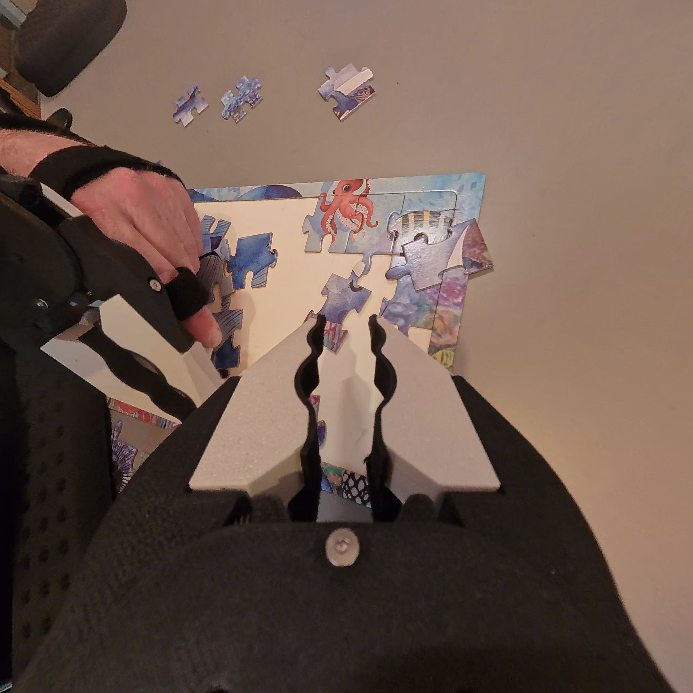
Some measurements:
Find the distance between the tray seen at (285, 300) and the camera. (Unit: cm) -> 22
distance from the tray seen at (285, 300) to the spot at pixel (234, 414)? (Unit: cm) -> 15
Is the gap between the camera and the spot at pixel (466, 298) smaller than 8 centimeters? Reply YES or NO. -> NO
The spot at pixel (286, 419): less than 4.3 centimeters from camera? Reply YES or NO. -> NO
i need the depth for the spot at pixel (234, 414)
(Unit: cm) -> 8
Does the spot at pixel (336, 354) fall at a range of less than 8 centimeters from the camera? Reply YES or NO. -> NO
Distance of the spot at pixel (139, 413) from the lens? (Unit: cm) -> 24
how far is the spot at pixel (414, 271) from the spot at pixel (613, 322) in real life
(Unit: cm) -> 11
